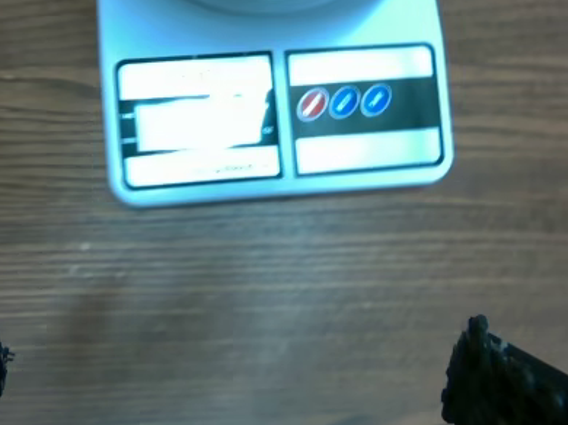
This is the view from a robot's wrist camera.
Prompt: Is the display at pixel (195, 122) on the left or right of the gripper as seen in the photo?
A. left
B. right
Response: A

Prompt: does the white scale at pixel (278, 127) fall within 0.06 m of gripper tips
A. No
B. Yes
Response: A

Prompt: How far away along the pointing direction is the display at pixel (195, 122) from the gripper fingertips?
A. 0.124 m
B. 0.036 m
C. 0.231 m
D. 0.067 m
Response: A

